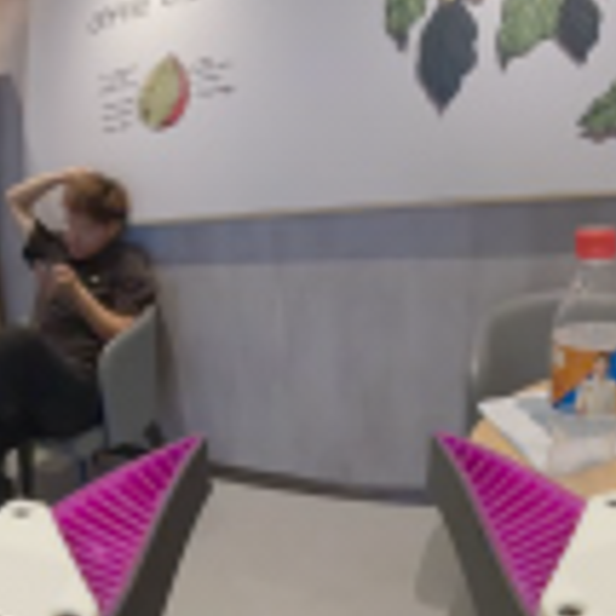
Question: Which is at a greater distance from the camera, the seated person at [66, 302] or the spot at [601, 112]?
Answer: the seated person at [66, 302]

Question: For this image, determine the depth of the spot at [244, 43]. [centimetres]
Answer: 147.6 centimetres

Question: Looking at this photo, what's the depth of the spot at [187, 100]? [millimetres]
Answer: 1594 millimetres

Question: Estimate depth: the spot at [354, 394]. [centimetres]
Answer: 169.7 centimetres

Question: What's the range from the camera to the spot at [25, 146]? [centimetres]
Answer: 189.7 centimetres

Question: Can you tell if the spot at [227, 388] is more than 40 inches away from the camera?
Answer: yes

